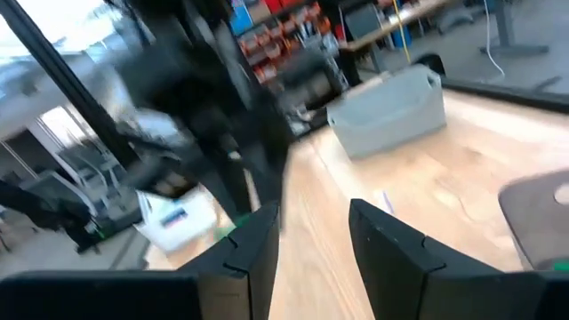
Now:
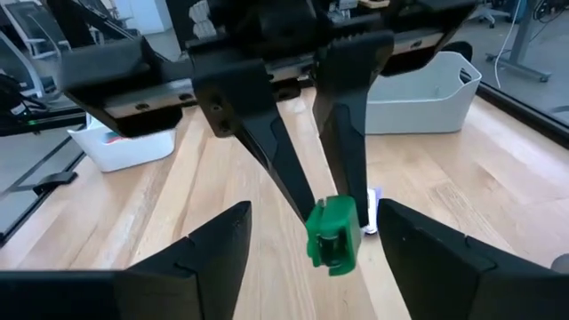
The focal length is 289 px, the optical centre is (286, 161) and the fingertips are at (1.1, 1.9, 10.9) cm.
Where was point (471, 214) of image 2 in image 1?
[469, 188]
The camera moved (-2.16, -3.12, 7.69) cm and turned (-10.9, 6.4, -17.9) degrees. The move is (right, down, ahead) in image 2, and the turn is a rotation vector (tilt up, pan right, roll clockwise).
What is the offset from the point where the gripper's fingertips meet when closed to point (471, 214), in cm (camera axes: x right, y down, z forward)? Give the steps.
Same point in image 1: (469, 188)
Lens distortion: small
Corrected for the turn = (469, 188) rotated by (10.9, -6.4, 17.9) degrees = (417, 180)
Parallax in x = 417 - 471 = -54 px
Pixels from centre = 417 - 286 = 131 px
Depth = (focal length * move right - pixels from centre * move ahead) / parallax = (289 * (-2.16) - 131 * 7.69) / (-54) = (-624.24 - 1007.39) / (-54) = -1631.63 / (-54) = 30.2 cm
Right of the camera: about 19.6 cm
Down from the camera: about 5.6 cm
Offset = (right, down, depth) - fingertips = (19.6, 5.6, 30.2) - (1.1, 1.9, 10.9) = (18.5, 3.7, 19.3) cm
Would the fingertips close on that exact spot? no
